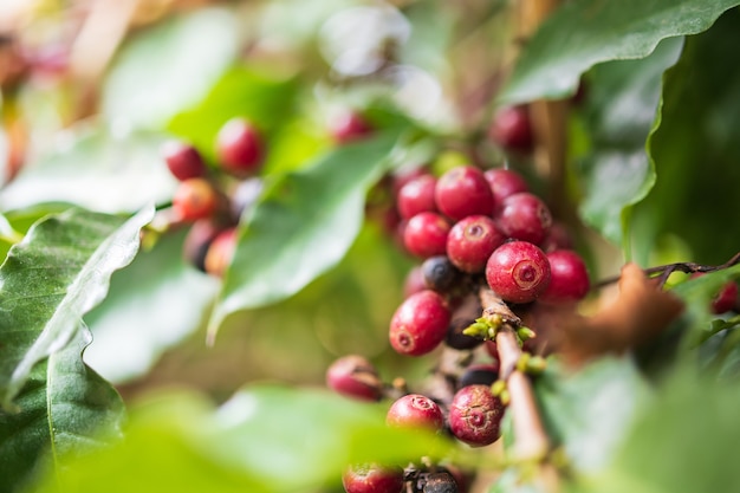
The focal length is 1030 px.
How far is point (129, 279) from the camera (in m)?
0.304
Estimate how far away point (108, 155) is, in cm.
30.4
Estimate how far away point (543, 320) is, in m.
0.215
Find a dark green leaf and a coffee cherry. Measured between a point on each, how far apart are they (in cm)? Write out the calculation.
Dark green leaf: pixel (622, 136), depth ≈ 26.0 cm
Coffee cherry: pixel (419, 324), depth ≈ 21.5 cm
Gap across the image ≈ 7.0 cm
Depth gap = 26.0 - 21.5 = 4.5 cm
Straight-line distance = √(gap across the image² + depth gap²) = √(7.0² + 4.5²) = 8.3 cm
